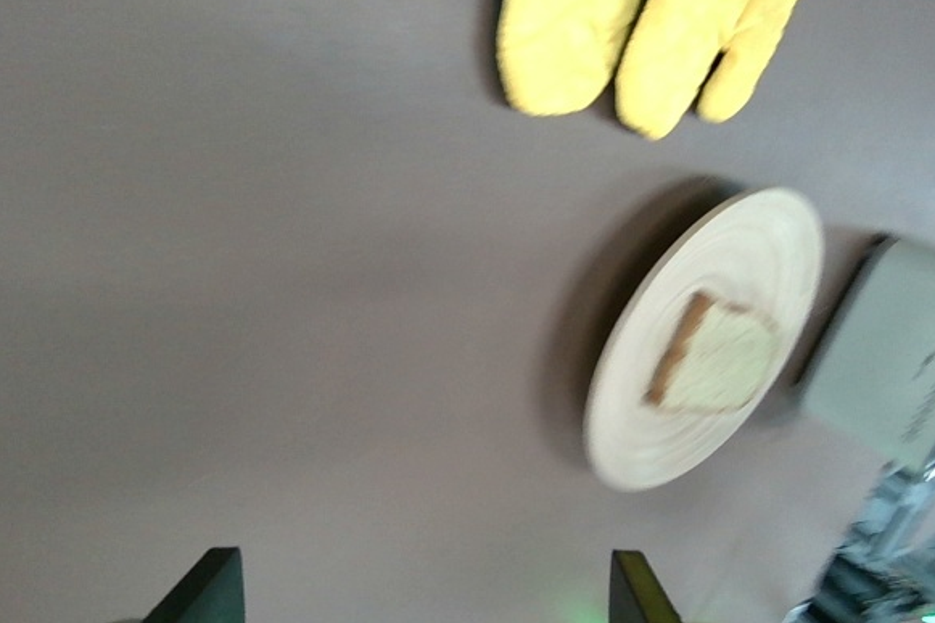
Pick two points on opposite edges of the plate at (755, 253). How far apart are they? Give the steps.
Physical size ≈ 30.3 cm
Edge pixels: (607, 482), (799, 194)
Size in the image = √((799 - 607)² + (482 - 194)²) = 346 px
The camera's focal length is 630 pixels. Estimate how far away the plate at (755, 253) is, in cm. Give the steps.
Distance from the camera = focal length × physical size / size in the image = 630 × 30.3 / 346 = 55.2 cm
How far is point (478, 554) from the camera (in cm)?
58.1
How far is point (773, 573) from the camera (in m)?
1.20
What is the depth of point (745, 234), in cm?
53.6
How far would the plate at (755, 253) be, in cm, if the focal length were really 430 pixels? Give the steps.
Distance from the camera = focal length × physical size / size in the image = 430 × 30.3 / 346 = 37.7 cm
